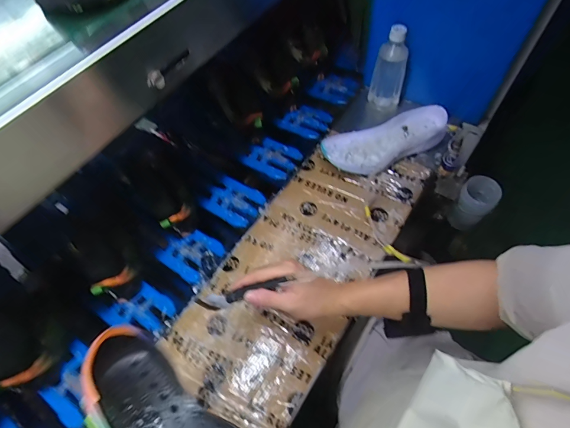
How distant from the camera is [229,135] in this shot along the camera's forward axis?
813 mm

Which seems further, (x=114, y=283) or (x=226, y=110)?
(x=226, y=110)

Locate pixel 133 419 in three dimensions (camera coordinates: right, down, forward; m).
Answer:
(-0.142, 0.192, 0.315)

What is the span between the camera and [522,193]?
1.19 m

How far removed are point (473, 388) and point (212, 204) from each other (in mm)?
586

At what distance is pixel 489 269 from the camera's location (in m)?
0.42

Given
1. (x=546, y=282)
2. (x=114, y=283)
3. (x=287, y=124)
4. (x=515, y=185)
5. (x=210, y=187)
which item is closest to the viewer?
(x=546, y=282)

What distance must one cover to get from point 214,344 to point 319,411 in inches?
10.45

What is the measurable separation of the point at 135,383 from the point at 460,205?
0.70 metres

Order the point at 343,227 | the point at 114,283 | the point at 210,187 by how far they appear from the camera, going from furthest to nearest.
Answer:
the point at 210,187
the point at 343,227
the point at 114,283

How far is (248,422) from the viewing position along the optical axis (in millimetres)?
478

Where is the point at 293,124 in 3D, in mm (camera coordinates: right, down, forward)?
(22, -228, 859)

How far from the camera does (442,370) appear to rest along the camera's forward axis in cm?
29.4

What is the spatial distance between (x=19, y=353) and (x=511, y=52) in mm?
979

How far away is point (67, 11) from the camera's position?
1.118ft

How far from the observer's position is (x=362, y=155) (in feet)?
2.28

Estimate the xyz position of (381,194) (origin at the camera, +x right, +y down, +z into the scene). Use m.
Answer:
(0.192, -0.038, 0.669)

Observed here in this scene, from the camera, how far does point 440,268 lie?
0.45 m

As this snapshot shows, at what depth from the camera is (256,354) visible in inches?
20.65

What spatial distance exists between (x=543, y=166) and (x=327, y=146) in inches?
34.42

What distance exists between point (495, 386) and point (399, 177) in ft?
1.62

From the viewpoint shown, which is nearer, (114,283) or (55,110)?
(114,283)

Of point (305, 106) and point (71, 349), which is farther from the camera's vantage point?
point (305, 106)
